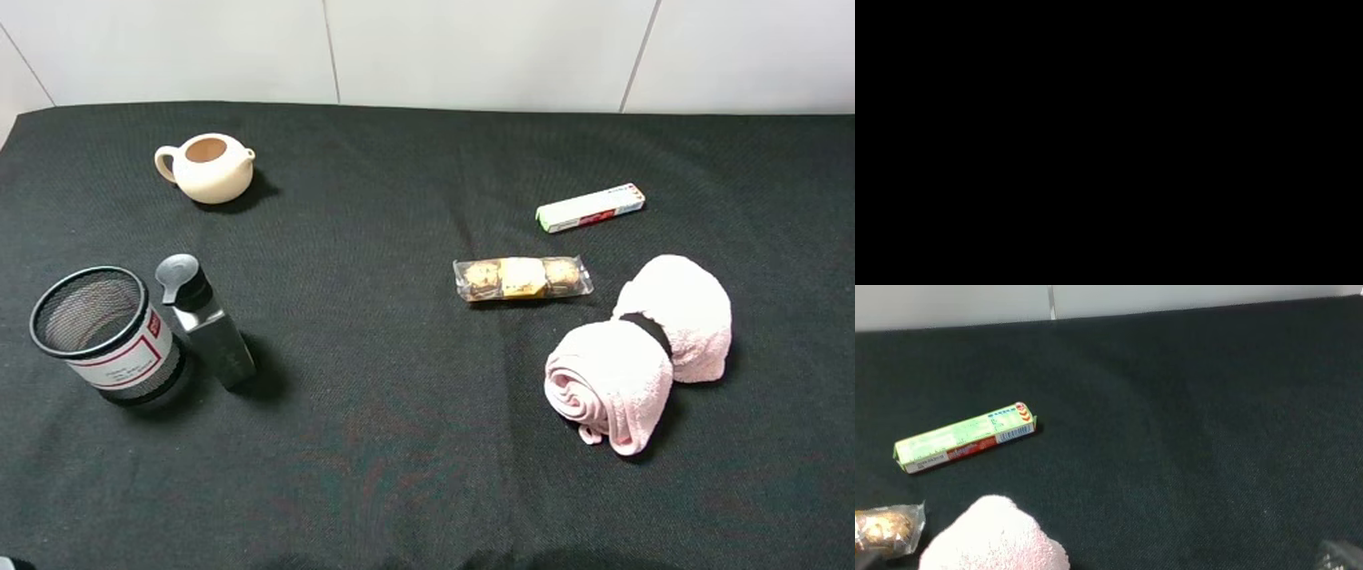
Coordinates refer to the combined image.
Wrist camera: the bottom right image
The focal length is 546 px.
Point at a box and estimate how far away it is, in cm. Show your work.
Pixel: (963, 438)
Edges: (959, 421), (970, 453)
Apparent size = √((970 - 959)² + (453 - 421)²) = 34 px
Real size ≈ 3.4 cm
Distance = focal length · real size / apparent size = 546 · 3.4 / 34 = 54.6 cm
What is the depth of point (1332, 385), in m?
0.560
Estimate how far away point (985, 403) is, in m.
0.573
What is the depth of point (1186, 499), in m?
0.472
